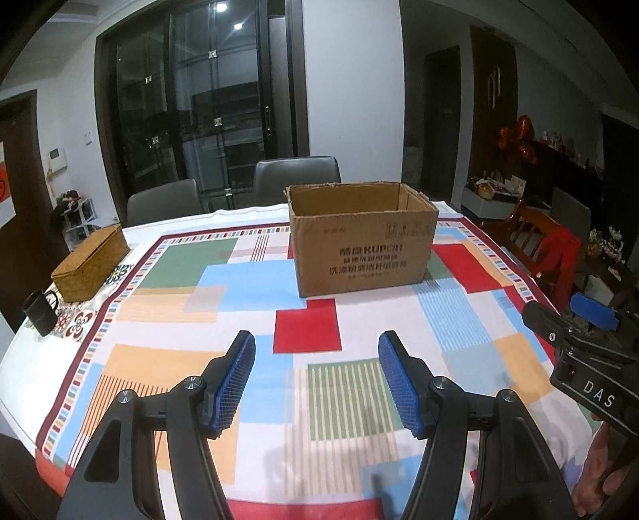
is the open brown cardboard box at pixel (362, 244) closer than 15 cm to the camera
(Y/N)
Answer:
N.
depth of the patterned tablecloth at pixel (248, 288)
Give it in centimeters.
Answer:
Approx. 44 cm.
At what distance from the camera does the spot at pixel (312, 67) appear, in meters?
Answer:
Approx. 1.03 m.
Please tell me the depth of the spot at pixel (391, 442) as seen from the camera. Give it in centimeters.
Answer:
Approx. 21 cm.
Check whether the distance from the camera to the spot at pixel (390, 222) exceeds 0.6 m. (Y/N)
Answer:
N.
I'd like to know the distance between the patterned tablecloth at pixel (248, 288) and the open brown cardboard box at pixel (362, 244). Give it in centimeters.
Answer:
Approx. 22 cm.
